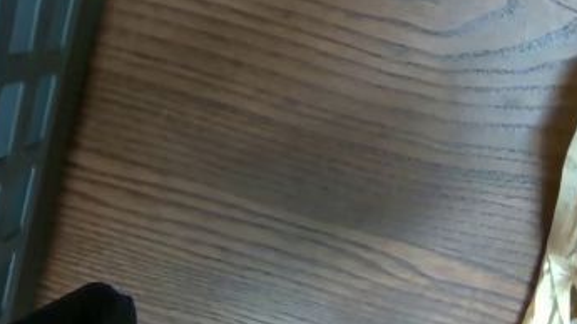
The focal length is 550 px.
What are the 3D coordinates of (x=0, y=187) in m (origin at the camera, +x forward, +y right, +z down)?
(0.224, -0.106, 0.009)

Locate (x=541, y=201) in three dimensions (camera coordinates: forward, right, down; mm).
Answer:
(237, 116, 19)

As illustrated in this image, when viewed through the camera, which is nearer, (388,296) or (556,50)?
(556,50)

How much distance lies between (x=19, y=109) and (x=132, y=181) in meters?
0.07

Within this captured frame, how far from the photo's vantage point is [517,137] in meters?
0.23

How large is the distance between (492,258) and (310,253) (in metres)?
0.09

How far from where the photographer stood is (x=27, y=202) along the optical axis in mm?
254

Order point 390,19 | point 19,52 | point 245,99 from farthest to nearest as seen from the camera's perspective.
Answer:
point 245,99 > point 390,19 > point 19,52

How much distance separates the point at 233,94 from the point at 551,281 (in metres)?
0.17

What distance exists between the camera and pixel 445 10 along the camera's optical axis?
22.8 centimetres

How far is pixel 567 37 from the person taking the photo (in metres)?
0.22

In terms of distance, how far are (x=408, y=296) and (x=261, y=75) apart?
0.12m

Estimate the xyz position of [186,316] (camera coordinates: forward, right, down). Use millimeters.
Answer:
(283, -48, 75)

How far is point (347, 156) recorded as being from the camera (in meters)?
0.25

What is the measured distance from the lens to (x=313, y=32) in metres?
0.24

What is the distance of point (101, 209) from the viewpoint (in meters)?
0.28

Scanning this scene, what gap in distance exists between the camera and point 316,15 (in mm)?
240

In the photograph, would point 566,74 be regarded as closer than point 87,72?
Yes

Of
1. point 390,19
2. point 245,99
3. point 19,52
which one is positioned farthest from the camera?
point 245,99

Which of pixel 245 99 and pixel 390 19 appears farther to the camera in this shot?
pixel 245 99

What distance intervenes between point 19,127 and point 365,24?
0.14 metres

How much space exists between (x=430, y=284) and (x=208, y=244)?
10.8 centimetres

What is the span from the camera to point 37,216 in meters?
0.27
